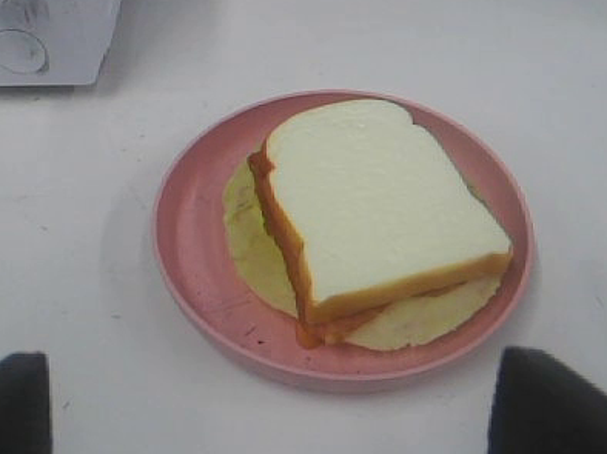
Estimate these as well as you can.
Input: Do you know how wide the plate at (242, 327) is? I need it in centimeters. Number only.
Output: 20.4
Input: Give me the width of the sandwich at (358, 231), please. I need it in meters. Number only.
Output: 0.126
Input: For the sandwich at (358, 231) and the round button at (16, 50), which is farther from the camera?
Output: round button
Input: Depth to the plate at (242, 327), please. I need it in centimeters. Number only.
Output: 41.3
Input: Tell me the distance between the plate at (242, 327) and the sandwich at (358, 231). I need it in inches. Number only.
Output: 3.2
